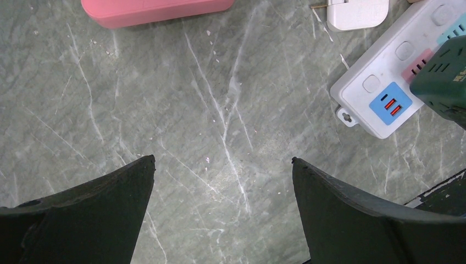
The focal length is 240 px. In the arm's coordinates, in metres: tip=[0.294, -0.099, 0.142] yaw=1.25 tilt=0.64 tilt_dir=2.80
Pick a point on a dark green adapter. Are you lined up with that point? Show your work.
Dark green adapter: pixel (437, 86)
Going straight down, the gripper lands at: (226, 120)
Error right in the image ≈ 0.164 m
Error up in the image ≈ 0.046 m
Image right, in the arm's axes = (cos(yaw), sin(yaw)) = (cos(1.25), sin(1.25)) = (0.315, 0.949)
Image up, in the arm's axes = (-sin(yaw), cos(yaw)) = (-0.949, 0.315)
Move = error right × image right + error up × image up = 0.164 × (0.315, 0.949) + 0.046 × (-0.949, 0.315) = (0.008, 0.170) m
Goal = tip + move = (0.294, -0.099) + (0.008, 0.170) = (0.302, 0.071) m
Length of the move = √(0.008² + 0.170²) = 0.170 m
Lined up (within 0.02 m)? 0.170 ≥ 0.02, so no
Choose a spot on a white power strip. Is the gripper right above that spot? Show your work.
White power strip: pixel (374, 97)
Going straight down, the gripper lands at: (226, 120)
Error right in the image ≈ 0.152 m
Error up in the image ≈ 0.031 m
Image right, in the arm's axes = (cos(yaw), sin(yaw)) = (cos(1.25), sin(1.25)) = (0.315, 0.949)
Image up, in the arm's axes = (-sin(yaw), cos(yaw)) = (-0.949, 0.315)
Move = error right × image right + error up × image up = 0.152 × (0.315, 0.949) + 0.031 × (-0.949, 0.315) = (0.018, 0.154) m
Goal = tip + move = (0.294, -0.099) + (0.018, 0.154) = (0.312, 0.055) m
Length of the move = √(0.018² + 0.154²) = 0.155 m
Lined up (within 0.02 m)? 0.155 ≥ 0.02, so no
